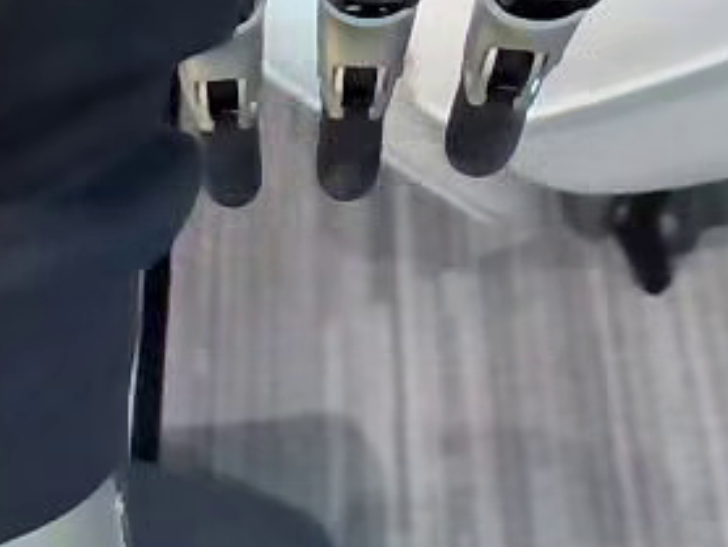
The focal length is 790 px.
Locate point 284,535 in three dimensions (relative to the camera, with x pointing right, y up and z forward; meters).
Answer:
(-0.078, -0.262, 0.770)

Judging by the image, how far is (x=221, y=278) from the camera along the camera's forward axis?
3.399ft

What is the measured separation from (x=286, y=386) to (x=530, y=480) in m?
0.306

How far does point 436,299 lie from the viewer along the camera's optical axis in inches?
32.09

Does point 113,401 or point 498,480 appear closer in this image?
point 113,401

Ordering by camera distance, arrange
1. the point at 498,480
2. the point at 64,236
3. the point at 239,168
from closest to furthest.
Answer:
1. the point at 64,236
2. the point at 239,168
3. the point at 498,480

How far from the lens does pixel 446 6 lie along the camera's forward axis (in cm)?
39.6

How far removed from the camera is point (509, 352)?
0.750 m

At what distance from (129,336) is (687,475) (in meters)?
0.642

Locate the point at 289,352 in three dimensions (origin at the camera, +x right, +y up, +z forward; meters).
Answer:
(-0.085, -0.091, 0.909)

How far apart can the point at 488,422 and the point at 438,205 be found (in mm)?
241

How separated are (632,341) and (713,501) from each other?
140 mm

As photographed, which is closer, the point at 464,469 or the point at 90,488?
the point at 90,488

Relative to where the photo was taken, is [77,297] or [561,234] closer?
[77,297]

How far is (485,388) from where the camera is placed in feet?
2.454

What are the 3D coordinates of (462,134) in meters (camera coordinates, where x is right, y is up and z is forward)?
(0.019, 0.027, 0.167)

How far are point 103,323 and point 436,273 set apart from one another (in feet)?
2.538

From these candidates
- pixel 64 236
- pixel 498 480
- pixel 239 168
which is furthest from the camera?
pixel 498 480

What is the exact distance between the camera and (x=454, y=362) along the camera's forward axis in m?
0.777

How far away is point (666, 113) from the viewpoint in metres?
0.397

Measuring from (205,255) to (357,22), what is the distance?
95.9cm

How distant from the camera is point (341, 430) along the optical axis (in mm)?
824

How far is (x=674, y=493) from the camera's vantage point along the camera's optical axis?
63.0 cm
